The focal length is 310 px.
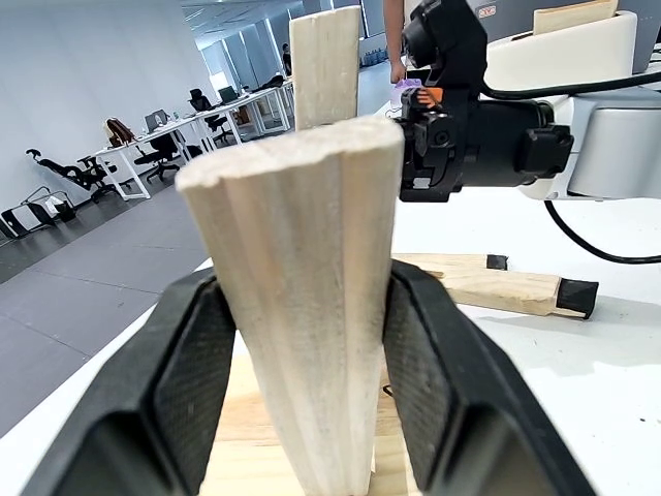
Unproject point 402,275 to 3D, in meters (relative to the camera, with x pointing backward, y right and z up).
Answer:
(-0.079, 0.019, -0.004)

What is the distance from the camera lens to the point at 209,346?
73 mm

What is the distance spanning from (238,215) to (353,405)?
0.07 m

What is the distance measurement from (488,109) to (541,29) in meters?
0.56

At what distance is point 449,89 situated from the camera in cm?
18.0

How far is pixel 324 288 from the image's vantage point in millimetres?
74

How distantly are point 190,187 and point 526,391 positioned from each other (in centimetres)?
7.3

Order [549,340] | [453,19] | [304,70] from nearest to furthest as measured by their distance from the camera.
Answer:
[304,70] < [453,19] < [549,340]

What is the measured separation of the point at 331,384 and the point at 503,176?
178 mm

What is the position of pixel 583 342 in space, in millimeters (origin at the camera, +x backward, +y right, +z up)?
(-234, 192, -62)

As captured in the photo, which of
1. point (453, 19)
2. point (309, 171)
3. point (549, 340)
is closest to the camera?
point (309, 171)

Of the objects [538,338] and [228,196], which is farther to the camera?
[538,338]

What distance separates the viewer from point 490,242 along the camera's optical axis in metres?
0.37

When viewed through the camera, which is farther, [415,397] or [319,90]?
[319,90]

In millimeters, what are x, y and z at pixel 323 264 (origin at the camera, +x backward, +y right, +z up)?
(-71, -1, -1)

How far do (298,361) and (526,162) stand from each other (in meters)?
0.18

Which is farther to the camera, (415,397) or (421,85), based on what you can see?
(421,85)

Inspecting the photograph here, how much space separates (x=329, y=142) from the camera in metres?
0.07

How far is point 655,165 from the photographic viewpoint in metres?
0.18

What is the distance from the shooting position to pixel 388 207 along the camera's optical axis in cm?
7.0

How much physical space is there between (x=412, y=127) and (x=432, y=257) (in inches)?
7.52

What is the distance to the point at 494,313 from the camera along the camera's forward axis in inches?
11.03

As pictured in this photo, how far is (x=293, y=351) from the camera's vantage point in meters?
0.08
